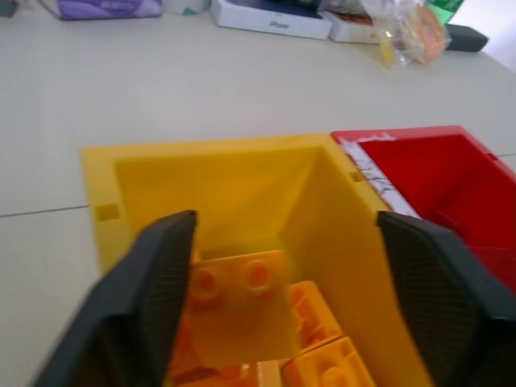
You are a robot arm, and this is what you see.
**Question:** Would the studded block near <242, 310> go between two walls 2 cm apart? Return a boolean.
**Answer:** False

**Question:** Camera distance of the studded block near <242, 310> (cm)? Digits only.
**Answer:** 10.6

